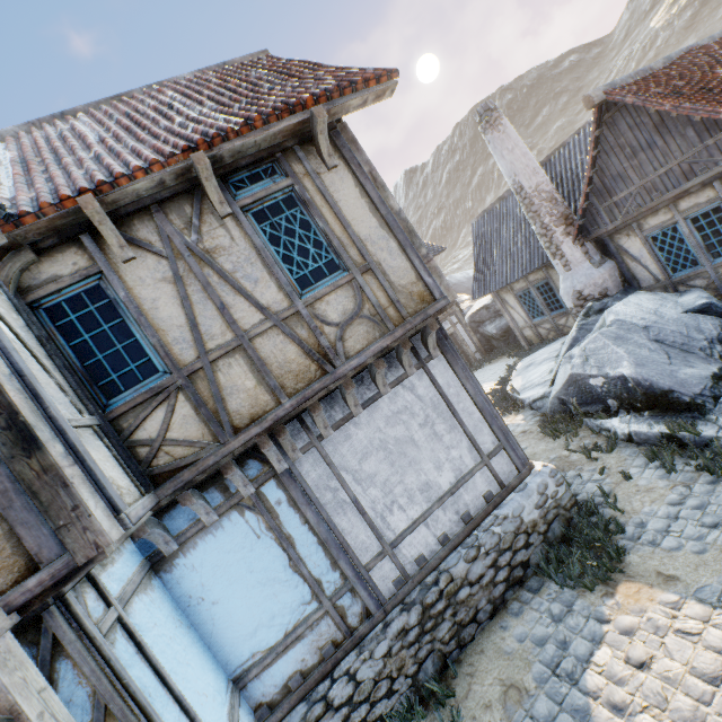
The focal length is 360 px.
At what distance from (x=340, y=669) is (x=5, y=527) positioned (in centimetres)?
399

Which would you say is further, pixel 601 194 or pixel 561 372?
pixel 601 194

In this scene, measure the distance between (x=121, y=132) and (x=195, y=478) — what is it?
4.75 m

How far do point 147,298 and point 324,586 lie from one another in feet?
13.6

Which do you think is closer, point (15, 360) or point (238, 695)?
point (15, 360)

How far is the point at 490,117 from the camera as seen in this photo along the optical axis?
10.6 meters

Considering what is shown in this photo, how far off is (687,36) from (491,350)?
71622mm

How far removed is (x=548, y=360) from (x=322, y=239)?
959cm

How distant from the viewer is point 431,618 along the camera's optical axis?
4.81m

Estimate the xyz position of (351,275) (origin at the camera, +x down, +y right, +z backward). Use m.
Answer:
(-1.12, -0.13, -4.73)

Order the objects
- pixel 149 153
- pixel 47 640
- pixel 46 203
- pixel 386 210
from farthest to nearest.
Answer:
pixel 386 210 → pixel 149 153 → pixel 46 203 → pixel 47 640

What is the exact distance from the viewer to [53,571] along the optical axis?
2.51m

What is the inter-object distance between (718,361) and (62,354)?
32.9 feet

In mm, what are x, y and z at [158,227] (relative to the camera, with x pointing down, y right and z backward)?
(-1533, -2323, -4141)

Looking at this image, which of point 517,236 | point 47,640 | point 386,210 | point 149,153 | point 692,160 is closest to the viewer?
point 47,640

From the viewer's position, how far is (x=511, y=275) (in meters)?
13.8

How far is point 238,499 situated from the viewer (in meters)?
4.51

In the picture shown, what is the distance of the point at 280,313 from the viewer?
4.40m

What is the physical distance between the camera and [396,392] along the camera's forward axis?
17.5ft

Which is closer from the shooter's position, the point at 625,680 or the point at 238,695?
the point at 625,680

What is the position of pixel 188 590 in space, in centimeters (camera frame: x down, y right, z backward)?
(271, -203, -426)

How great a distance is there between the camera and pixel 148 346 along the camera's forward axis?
397 cm

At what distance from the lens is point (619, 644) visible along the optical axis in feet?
12.7
